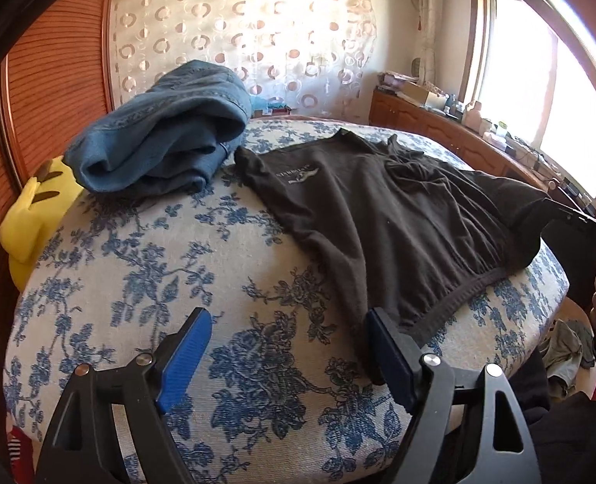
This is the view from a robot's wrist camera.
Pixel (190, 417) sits 8.3 cm from the camera.
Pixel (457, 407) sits 9.2 cm from the camera.
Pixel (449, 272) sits 16.1 cm from the camera.
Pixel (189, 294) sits 13.5 cm from the camera.
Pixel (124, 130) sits 14.5 cm from the camera.
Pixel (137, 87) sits 136.4 cm from the camera.
